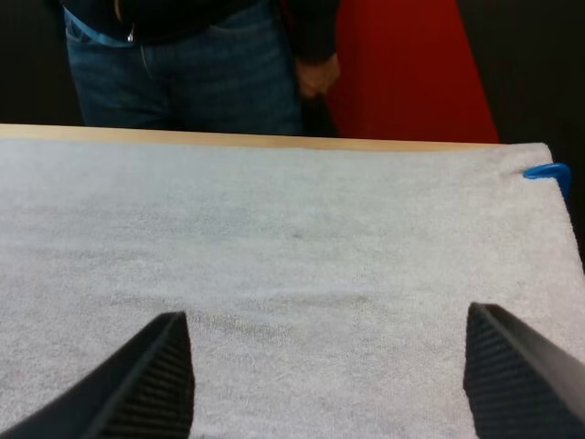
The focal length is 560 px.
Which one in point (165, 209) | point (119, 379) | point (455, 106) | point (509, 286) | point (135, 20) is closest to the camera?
point (119, 379)

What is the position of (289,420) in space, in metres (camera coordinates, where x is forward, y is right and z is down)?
(0.440, -0.008, 0.151)

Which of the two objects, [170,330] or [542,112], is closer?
[170,330]

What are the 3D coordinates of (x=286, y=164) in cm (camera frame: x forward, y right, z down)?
(75.5, -1.7, -8.7)

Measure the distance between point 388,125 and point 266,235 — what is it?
2.037 feet

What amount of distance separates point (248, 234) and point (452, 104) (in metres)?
0.664

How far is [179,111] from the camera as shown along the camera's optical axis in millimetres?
930

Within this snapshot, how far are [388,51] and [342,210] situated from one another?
543mm

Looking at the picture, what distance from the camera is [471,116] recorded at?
1.136 m

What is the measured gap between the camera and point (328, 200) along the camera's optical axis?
2.228ft

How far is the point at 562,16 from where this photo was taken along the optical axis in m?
1.070

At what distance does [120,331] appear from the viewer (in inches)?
20.81

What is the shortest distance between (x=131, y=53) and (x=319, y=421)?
0.687 m

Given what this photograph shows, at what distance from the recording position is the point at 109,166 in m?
0.779

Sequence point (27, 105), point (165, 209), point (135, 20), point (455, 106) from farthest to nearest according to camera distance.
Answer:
point (27, 105) → point (455, 106) → point (135, 20) → point (165, 209)

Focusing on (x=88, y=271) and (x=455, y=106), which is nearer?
(x=88, y=271)

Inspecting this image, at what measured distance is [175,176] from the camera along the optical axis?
750mm

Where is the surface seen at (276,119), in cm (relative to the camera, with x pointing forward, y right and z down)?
(92.9, -3.8, -18.1)

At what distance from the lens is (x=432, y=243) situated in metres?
0.602

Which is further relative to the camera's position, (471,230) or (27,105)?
(27,105)

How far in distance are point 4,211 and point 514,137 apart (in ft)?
3.209

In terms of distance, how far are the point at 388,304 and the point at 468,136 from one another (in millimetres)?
727

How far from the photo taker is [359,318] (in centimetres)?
52.2
